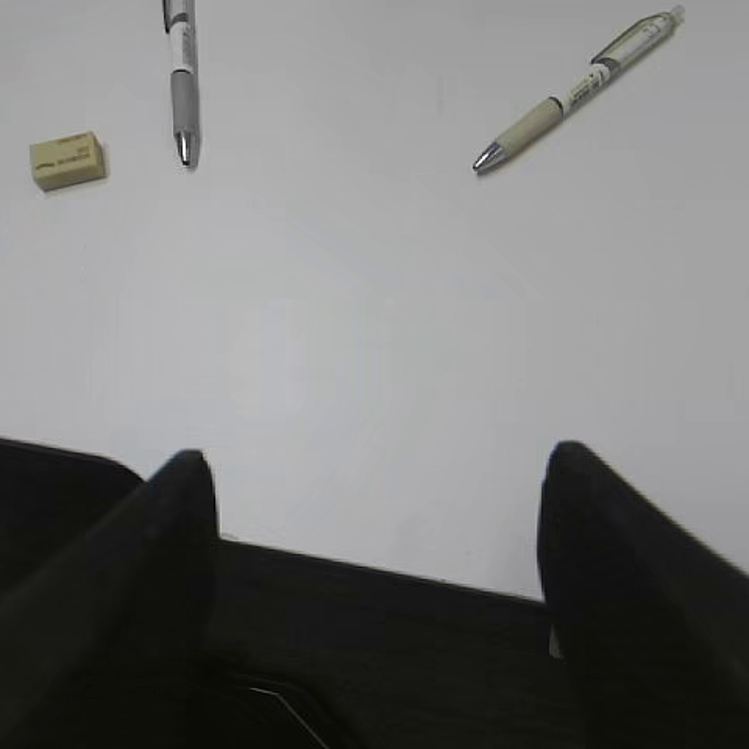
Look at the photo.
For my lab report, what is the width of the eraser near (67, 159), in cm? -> 2.4 cm.
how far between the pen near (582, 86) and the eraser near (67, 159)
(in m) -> 0.257 m.
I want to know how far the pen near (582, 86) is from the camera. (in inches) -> 15.1 in.
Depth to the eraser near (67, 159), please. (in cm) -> 37.8 cm.
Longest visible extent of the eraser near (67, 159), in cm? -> 3.5 cm.
